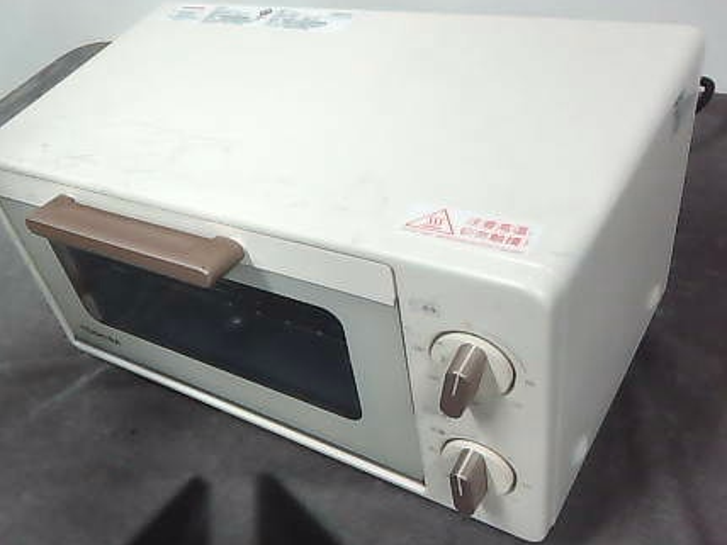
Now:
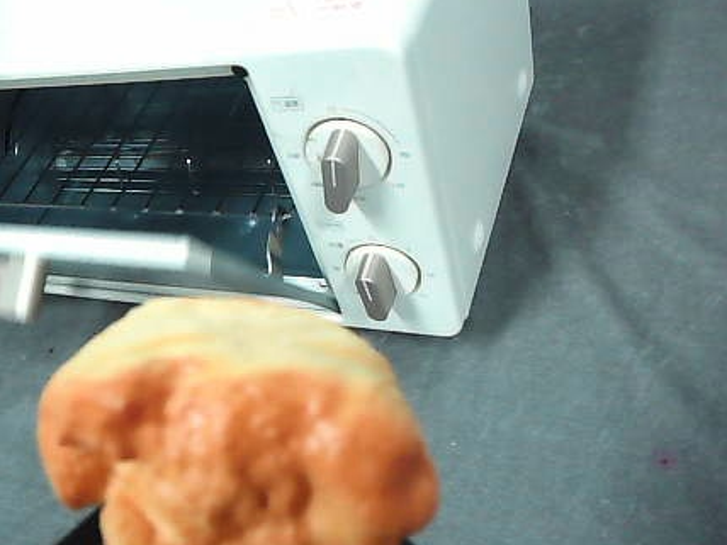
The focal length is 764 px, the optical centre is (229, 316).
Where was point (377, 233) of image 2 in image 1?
[483, 435]
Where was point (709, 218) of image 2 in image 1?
out of view
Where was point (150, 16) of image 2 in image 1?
[311, 187]
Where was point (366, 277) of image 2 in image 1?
[461, 473]
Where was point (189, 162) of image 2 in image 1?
hidden
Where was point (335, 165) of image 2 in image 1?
[459, 380]
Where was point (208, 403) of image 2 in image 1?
moved
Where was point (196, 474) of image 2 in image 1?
moved
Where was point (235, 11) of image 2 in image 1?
[394, 208]
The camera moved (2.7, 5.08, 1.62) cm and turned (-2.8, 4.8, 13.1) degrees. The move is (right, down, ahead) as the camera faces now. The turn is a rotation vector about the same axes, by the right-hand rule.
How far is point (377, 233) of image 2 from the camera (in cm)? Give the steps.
Match in image 1: (483, 435)
Lens distortion: small
With the camera's turn undone = (483, 435) rotated by (2.8, -4.8, -13.1) degrees = (429, 343)
Disparity in y = 343 - 233 = 110 px
Pixels from centre = 343 - 316 = 27 px
Depth = (focal length · move down - pixels from centre · move ahead) / disparity = (764 · 5.08 - 27 · 1.62) / 110 = (3881.12 - 43.74) / 110 = 3837.38 / 110 = 34.9 cm
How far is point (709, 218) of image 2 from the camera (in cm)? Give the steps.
Match in image 1: out of view, so can't triangulate
Depth ≈ 41.3 cm
